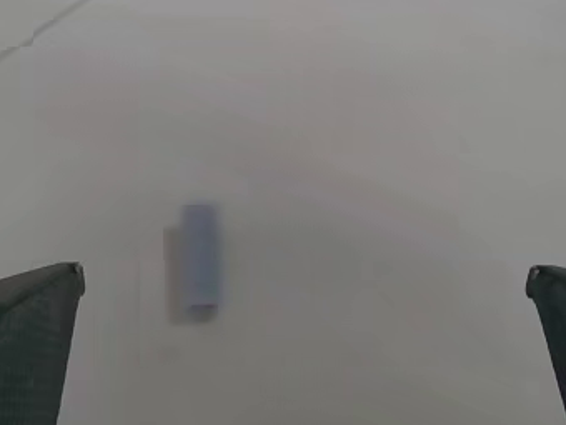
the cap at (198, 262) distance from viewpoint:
17.5 cm.
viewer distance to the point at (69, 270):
9.6 cm.
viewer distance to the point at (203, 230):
17.9 cm.
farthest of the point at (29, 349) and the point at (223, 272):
The point at (223, 272).
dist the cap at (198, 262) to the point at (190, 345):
2.4 cm.
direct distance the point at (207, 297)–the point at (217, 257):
1.2 cm.
